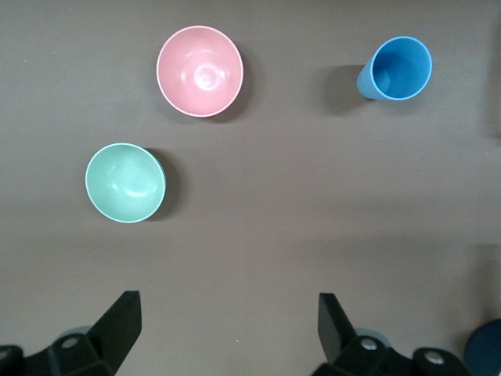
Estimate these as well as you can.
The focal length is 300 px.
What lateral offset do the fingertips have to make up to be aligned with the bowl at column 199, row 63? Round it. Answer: 7 centimeters to the left
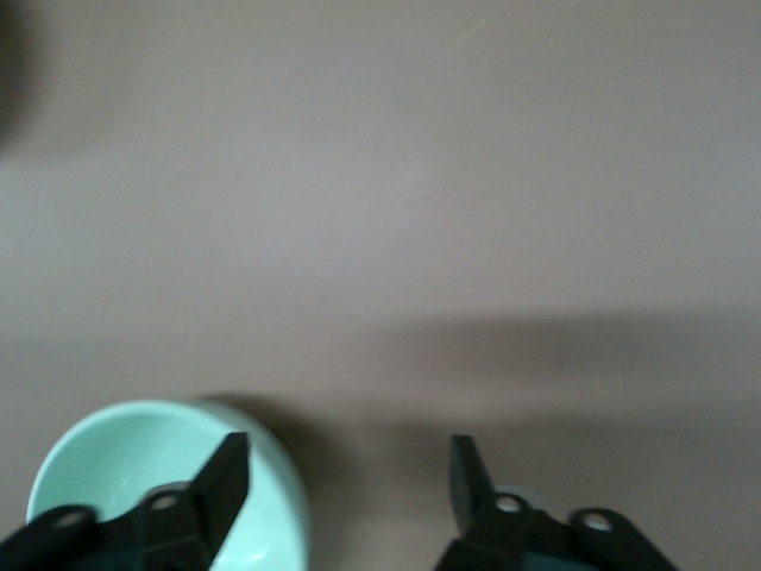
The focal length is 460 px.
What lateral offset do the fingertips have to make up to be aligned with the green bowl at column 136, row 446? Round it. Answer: 12 centimeters to the left
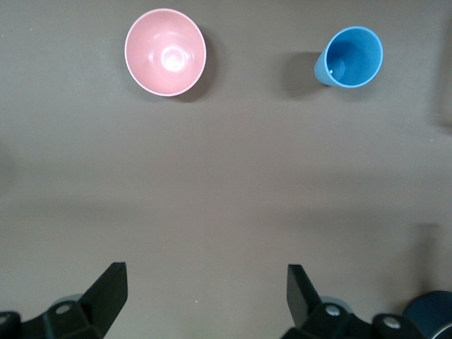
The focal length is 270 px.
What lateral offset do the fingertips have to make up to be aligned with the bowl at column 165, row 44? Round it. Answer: 10 centimeters to the left
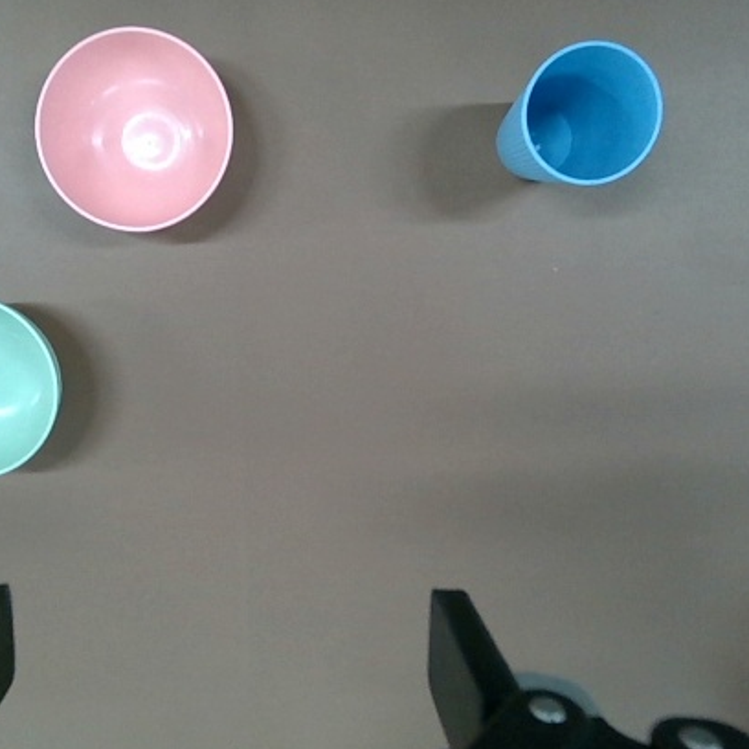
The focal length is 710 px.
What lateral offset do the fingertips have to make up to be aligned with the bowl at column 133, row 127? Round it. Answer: 9 centimeters to the left
